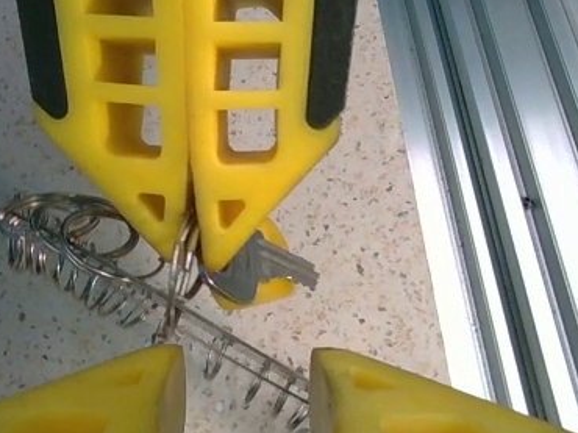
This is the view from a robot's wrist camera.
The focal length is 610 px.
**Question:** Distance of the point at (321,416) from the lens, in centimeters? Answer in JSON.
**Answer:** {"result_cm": 9.3}

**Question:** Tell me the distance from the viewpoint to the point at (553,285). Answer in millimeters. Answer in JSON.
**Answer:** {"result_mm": 277}

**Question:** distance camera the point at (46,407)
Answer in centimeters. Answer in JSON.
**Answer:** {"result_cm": 7.2}

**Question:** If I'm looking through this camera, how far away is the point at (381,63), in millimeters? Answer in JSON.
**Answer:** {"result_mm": 316}

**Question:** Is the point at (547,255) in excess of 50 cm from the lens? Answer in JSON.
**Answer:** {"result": false}

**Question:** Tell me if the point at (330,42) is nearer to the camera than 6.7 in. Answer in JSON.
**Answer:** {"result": true}

